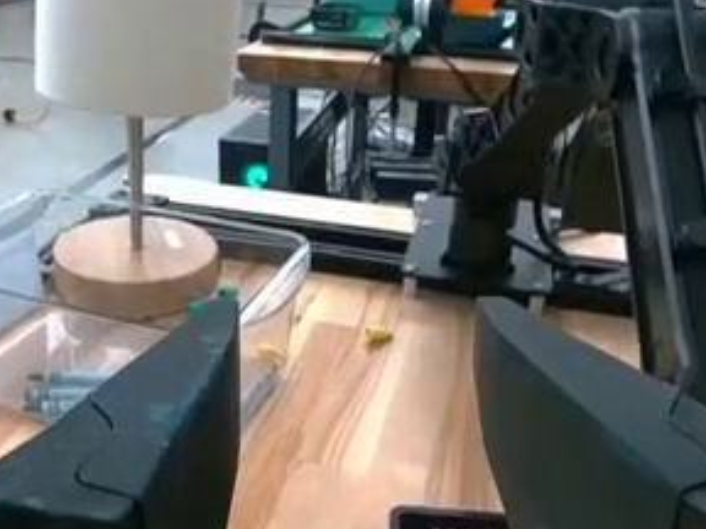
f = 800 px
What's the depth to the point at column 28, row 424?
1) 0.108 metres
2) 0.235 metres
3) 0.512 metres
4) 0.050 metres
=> 3
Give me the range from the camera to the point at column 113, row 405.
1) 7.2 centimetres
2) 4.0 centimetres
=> 1
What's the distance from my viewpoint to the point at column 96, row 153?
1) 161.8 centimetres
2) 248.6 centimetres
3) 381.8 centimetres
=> 3
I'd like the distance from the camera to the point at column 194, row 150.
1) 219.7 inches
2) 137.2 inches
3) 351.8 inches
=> 2
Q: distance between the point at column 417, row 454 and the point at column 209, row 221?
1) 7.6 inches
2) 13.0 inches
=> 2
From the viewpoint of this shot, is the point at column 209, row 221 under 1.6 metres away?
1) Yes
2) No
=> 1
